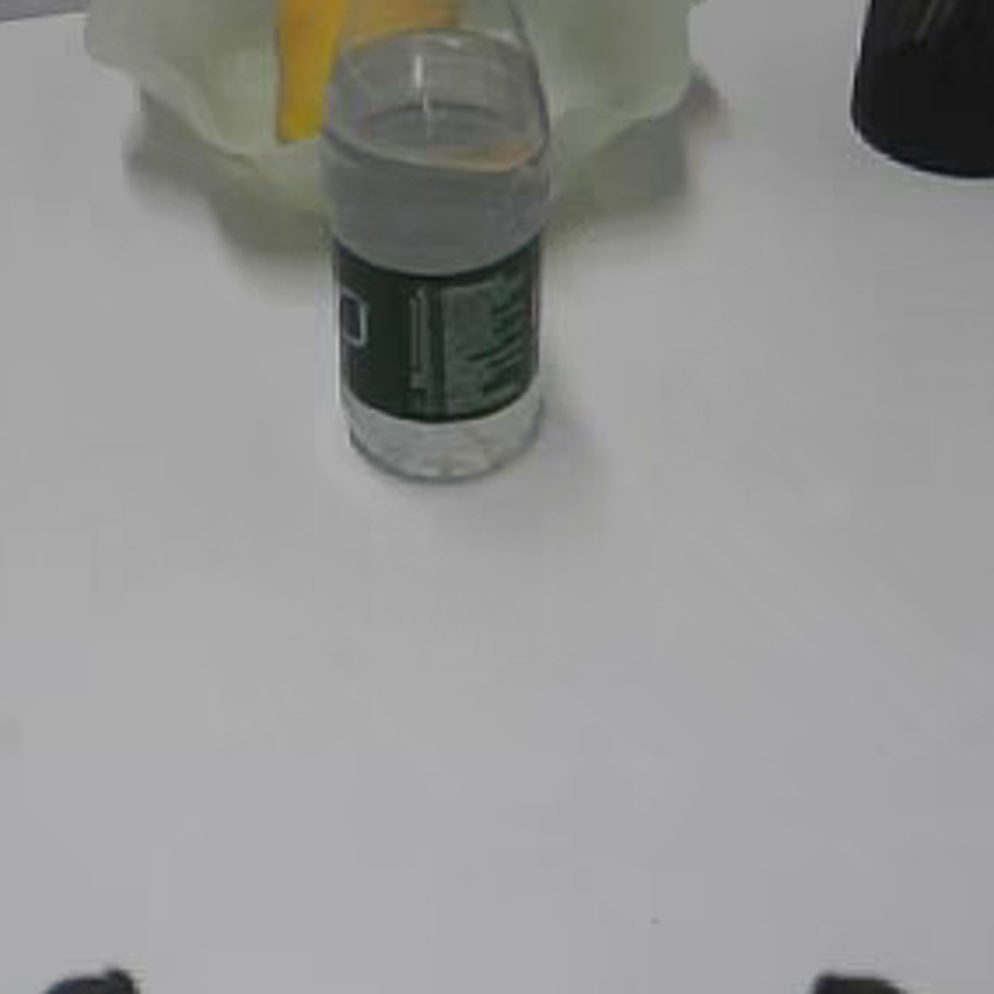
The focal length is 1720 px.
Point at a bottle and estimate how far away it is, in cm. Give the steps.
Pixel: (439, 124)
Edges: (323, 169), (547, 169)
Size in the image = 547 - 323 = 224 px
Real size: about 5.7 cm
Depth = focal length * real size / size in the image = 1720 * 5.7 / 224 = 43.8 cm
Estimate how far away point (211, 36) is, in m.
0.62
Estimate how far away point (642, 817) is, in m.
0.42
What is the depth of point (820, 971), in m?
0.39
